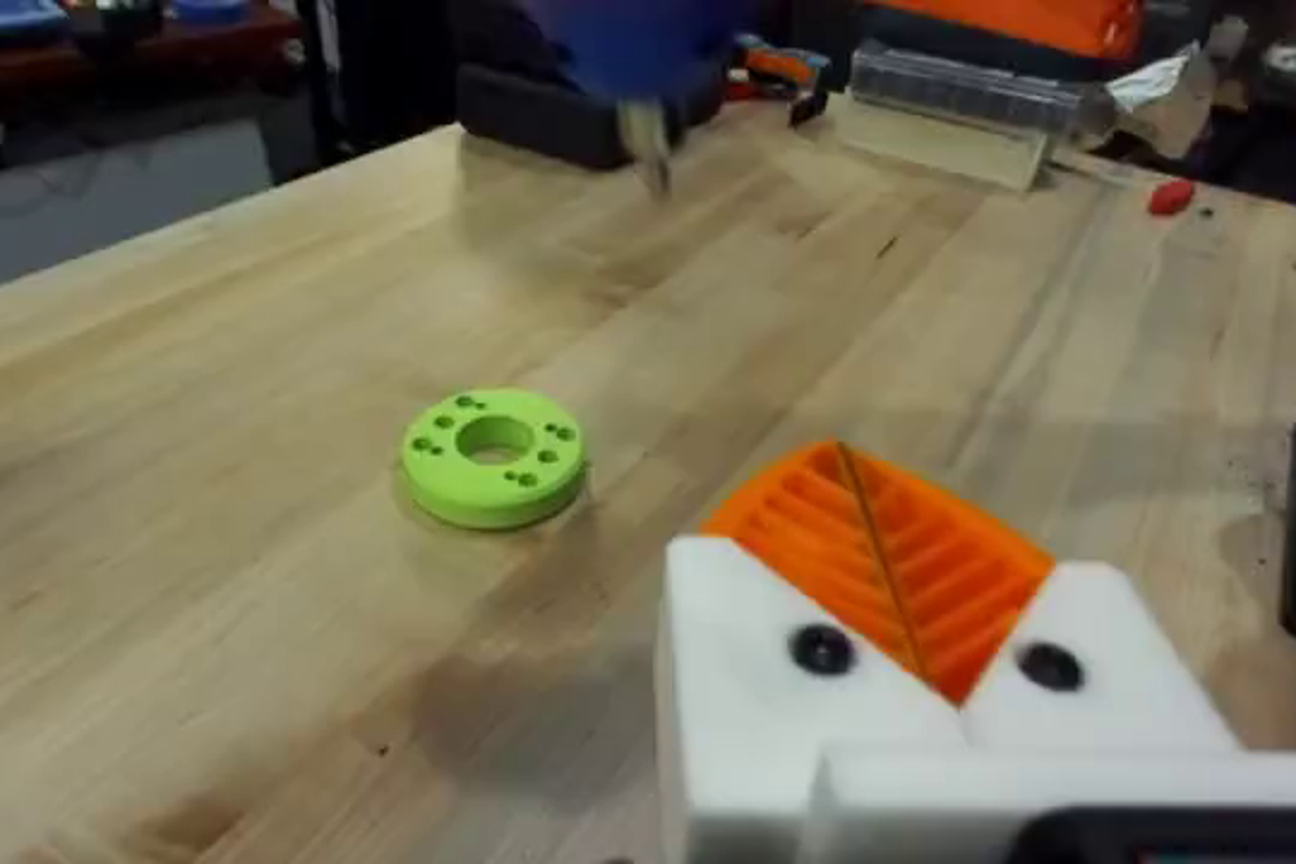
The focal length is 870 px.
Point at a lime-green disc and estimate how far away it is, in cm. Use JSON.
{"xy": [493, 452], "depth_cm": 44.2}
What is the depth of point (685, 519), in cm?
41.7
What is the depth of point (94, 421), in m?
0.45
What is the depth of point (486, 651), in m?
0.35
